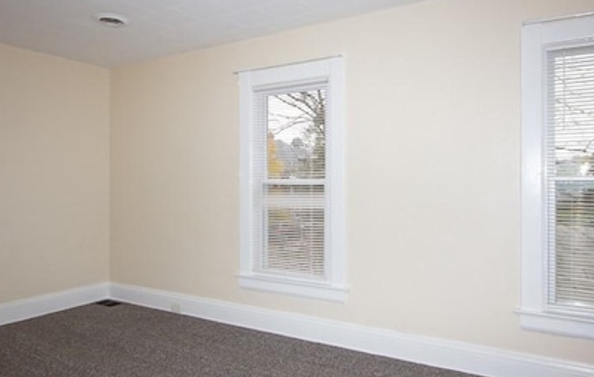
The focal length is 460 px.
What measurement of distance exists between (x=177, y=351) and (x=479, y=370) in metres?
2.17

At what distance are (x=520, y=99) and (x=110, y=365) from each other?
3.24 metres

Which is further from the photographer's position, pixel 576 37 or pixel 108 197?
pixel 108 197

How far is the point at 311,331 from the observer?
3694 mm

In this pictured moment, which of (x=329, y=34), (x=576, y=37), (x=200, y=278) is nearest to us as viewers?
(x=576, y=37)

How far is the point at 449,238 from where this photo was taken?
3150 mm

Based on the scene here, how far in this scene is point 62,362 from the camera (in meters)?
3.18

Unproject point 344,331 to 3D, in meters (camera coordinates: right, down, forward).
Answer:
(0.37, 1.13, 3.54)

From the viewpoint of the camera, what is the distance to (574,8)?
285cm

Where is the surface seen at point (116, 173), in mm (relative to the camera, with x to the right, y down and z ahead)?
(-1960, -147, 5075)

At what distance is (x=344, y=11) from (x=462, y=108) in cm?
113

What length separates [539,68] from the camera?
292 centimetres

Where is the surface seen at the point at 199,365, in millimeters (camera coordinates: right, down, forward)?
(-682, 1244, 3147)

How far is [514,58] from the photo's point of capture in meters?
3.00

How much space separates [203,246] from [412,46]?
8.26 ft

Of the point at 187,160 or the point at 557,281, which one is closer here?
the point at 557,281

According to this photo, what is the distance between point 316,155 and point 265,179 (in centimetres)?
54

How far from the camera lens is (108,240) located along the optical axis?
201 inches

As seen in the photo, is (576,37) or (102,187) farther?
(102,187)

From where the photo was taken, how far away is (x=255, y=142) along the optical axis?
4152 mm

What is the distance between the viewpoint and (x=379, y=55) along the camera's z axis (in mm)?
3488

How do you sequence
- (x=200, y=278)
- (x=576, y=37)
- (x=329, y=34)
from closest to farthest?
(x=576, y=37) → (x=329, y=34) → (x=200, y=278)

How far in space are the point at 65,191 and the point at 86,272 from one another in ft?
2.90
